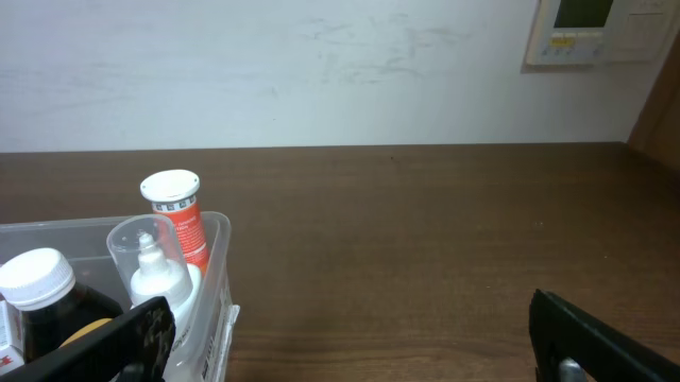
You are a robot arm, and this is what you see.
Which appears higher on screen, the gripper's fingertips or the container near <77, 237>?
The container near <77, 237>.
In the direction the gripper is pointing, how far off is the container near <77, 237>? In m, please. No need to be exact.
0.15 m.
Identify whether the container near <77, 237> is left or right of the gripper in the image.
Left.
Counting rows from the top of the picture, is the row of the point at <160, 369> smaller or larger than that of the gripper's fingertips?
Larger.
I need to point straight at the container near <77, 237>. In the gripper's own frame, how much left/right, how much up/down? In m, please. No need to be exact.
Left 0.20 m; down 0.07 m.
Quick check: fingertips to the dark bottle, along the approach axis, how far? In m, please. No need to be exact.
0.08 m.
